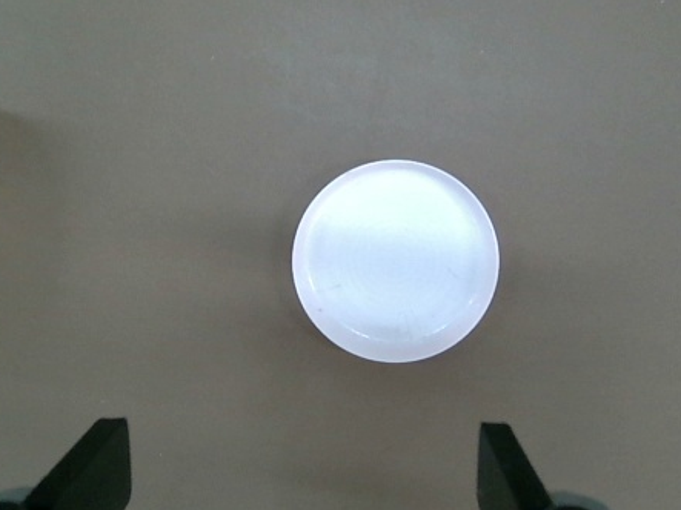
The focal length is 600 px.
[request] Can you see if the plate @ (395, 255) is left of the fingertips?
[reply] no
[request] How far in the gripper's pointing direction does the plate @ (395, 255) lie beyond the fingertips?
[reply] I'd say 381 mm.
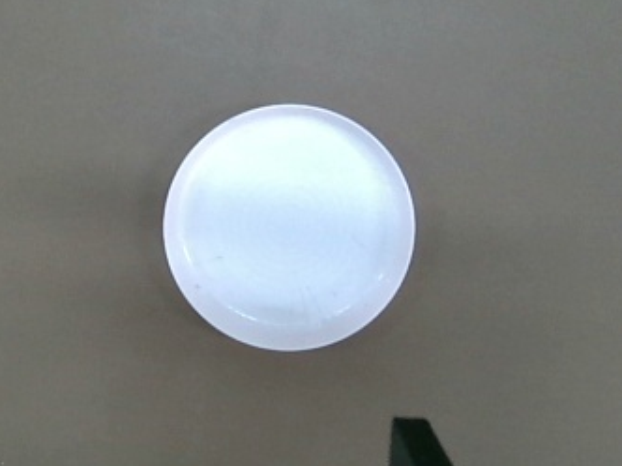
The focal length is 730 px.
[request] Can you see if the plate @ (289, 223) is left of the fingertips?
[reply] no
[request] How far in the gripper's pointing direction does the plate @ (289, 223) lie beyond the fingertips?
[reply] I'd say 382 mm.
